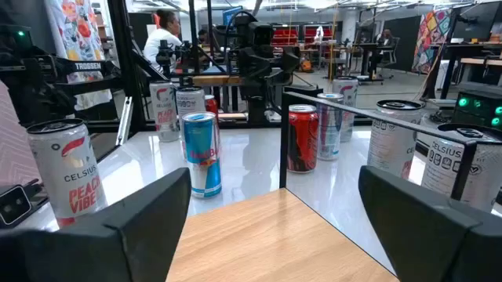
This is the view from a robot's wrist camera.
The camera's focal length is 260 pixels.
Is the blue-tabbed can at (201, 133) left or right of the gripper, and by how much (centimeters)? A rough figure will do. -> 8 centimeters left
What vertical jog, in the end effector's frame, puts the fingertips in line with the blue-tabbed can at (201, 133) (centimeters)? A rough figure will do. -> 6 centimeters down
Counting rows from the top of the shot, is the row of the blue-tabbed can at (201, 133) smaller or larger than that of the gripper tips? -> smaller
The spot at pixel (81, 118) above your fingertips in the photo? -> yes
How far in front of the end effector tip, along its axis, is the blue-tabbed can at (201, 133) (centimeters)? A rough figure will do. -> 26 centimeters
